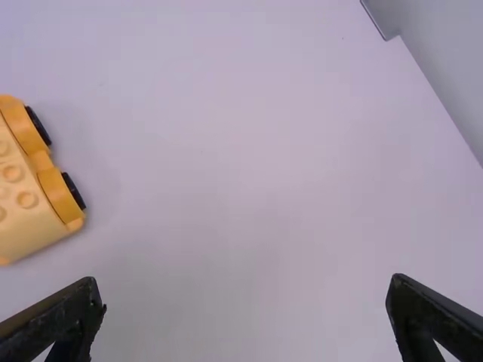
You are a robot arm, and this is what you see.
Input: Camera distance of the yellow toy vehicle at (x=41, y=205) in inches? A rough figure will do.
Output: 6 in
